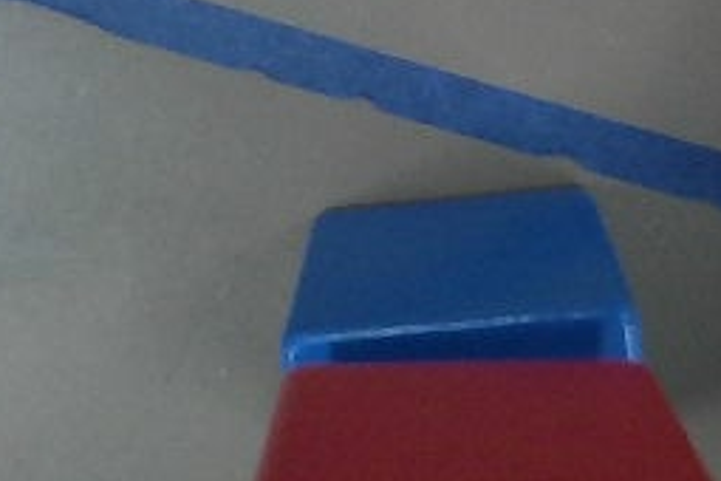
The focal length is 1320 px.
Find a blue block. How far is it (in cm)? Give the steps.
Position in the image: (493, 275)
Edge pixels: (302, 279), (621, 274)
Size in the image = √((621 - 302)² + (279 - 274)²) = 319 px
Physical size ≈ 4.8 cm
Distance from the camera = focal length · physical size / size in the image = 1320 · 4.8 / 319 = 19.9 cm
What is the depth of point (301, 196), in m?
0.226
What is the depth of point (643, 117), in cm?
22.0
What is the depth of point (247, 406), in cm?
23.8
